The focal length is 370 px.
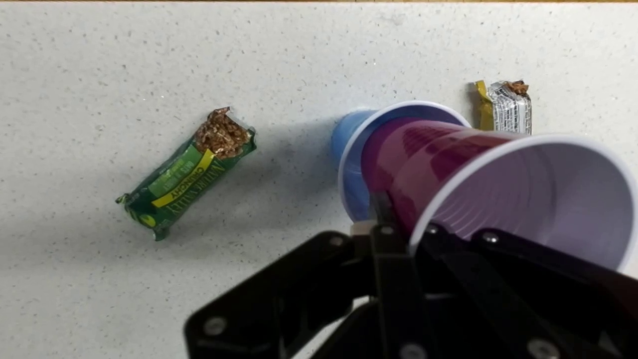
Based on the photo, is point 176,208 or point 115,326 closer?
point 176,208

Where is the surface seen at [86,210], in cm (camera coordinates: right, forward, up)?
(-20.2, 31.5, -2.6)

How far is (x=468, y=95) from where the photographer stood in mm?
338

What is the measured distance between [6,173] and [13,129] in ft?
0.125

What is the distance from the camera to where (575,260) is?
0.359 feet

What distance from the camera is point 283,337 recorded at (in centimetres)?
9.6

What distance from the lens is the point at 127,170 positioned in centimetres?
31.1

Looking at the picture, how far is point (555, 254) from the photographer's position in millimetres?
114

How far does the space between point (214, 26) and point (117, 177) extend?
0.151 metres

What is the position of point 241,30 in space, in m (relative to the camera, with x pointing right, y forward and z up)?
(-0.064, 0.295, 0.121)

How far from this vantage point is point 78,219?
12.46 inches

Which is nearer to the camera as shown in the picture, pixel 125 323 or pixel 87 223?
pixel 87 223

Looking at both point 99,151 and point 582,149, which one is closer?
point 582,149

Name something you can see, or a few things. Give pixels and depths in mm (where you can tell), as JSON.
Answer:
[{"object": "maroon cup", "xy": [423, 160], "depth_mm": 147}, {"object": "green Nature Valley Crunchy bar", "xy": [182, 182], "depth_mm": 296}, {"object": "upright blue cup", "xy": [347, 130]}, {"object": "speckled white bench", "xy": [89, 294], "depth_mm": 337}, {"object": "yellow-and-silver wrapped bar", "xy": [511, 107], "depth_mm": 321}]

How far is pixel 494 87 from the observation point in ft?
1.091

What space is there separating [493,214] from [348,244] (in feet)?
0.364

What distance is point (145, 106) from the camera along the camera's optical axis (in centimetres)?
30.0

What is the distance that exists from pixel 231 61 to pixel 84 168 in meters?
0.152
